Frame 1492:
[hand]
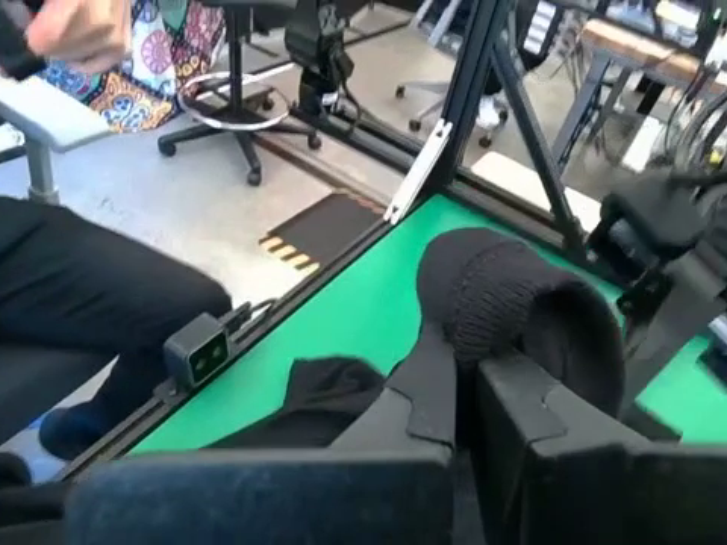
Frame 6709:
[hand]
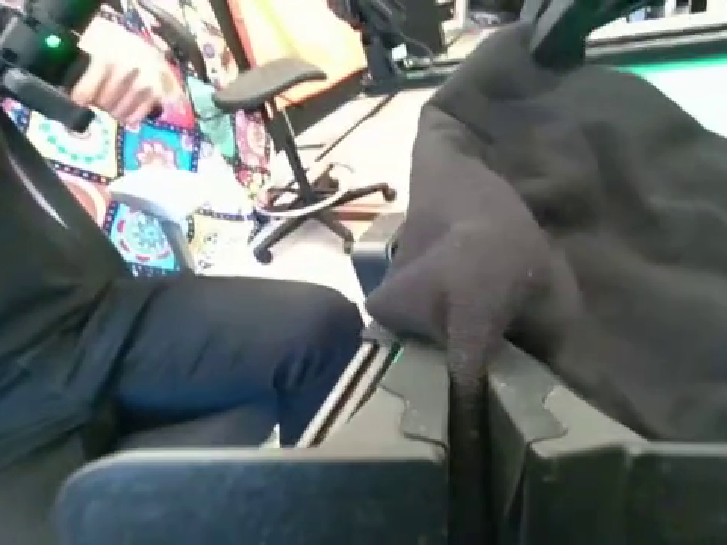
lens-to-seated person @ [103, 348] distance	71.4 cm
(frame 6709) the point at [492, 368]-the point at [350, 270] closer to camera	The point at [492, 368]
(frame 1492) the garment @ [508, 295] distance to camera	9.4 cm
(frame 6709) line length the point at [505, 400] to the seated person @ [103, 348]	75.6 cm
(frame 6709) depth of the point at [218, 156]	235.3 cm
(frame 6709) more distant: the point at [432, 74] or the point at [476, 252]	The point at [432, 74]
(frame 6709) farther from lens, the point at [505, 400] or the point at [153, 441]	The point at [153, 441]
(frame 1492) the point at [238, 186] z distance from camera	209.0 cm
